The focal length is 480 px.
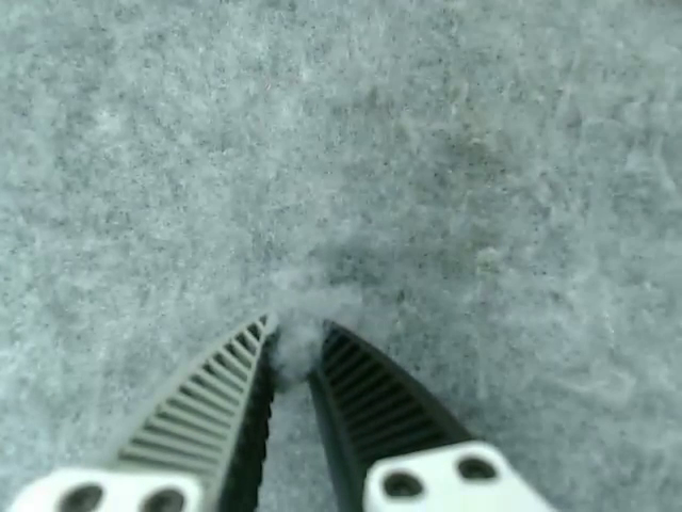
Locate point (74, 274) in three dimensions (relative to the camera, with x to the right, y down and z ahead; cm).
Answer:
(-7.9, 0.4, 14.3)

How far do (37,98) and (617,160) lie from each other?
0.609 ft

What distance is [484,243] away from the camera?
0.488ft

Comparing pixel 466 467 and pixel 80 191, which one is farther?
pixel 80 191

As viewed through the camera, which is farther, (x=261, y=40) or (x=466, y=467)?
(x=261, y=40)

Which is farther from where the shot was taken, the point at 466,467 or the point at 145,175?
the point at 145,175

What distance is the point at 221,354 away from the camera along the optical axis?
10.6 cm

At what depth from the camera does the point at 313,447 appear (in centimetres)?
13.6

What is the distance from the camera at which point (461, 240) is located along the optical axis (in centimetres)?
14.9

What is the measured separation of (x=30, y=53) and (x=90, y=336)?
9.4 centimetres

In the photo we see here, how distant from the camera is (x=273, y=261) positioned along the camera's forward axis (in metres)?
0.146

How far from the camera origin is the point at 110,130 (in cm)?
15.2

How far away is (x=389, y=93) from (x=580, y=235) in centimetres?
7.5

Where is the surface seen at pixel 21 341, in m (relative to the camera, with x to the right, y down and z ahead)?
(-0.092, 0.024, 0.139)

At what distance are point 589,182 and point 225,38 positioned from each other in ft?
0.415

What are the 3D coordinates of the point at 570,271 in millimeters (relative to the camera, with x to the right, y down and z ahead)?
(70, 4, 148)

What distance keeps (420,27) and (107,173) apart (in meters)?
0.112

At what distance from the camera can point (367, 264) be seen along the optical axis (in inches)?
5.78

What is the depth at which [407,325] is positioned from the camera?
14.4 cm

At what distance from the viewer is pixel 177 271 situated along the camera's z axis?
0.474 feet
